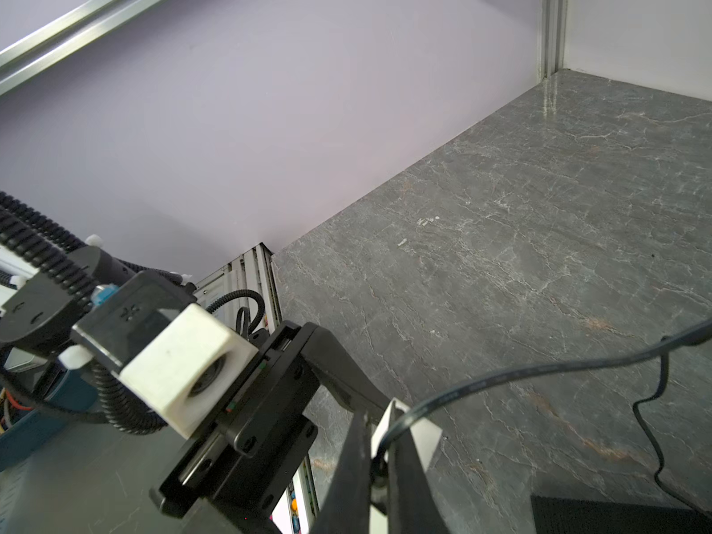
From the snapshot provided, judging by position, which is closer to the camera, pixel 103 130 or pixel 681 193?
pixel 681 193

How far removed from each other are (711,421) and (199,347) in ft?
1.220

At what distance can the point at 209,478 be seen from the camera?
0.538 ft

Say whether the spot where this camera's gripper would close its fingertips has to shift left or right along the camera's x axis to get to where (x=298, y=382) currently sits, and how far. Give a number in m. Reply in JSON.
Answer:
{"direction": "left", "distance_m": 0.039}

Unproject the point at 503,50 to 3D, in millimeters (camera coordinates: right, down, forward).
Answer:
(298, -409, 573)

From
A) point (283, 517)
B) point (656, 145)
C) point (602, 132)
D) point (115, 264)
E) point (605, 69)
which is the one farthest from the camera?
point (605, 69)

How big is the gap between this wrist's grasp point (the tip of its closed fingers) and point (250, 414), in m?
0.092

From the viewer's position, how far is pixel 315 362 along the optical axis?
6.86 inches

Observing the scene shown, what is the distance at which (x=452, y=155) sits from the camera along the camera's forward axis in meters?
0.562

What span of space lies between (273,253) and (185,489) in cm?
54.0

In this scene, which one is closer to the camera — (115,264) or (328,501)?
(328,501)

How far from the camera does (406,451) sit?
74 mm

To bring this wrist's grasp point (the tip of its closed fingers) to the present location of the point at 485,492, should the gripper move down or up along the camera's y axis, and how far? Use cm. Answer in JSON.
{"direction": "down", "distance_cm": 14.1}

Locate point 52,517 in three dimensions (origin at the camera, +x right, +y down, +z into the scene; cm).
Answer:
(-41.8, 32.4, 45.9)

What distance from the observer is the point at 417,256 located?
455 mm

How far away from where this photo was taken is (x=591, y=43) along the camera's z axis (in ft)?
1.718

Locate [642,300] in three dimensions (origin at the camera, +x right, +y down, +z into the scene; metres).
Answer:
(0.299, 0.032, 0.293)

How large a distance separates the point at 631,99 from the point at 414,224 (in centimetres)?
40.5

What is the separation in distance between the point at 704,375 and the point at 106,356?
413 millimetres

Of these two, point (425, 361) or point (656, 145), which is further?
point (656, 145)

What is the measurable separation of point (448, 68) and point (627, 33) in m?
0.295

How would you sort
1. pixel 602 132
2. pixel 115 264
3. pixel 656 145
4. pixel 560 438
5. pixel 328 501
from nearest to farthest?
pixel 328 501 → pixel 115 264 → pixel 560 438 → pixel 656 145 → pixel 602 132

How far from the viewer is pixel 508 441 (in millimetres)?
279

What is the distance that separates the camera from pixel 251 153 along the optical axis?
53.6cm

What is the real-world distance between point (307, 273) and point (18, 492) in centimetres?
54.0

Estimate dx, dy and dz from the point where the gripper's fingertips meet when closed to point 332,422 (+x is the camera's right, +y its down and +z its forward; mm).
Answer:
(-32, 125, 269)

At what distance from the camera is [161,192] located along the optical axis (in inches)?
20.87
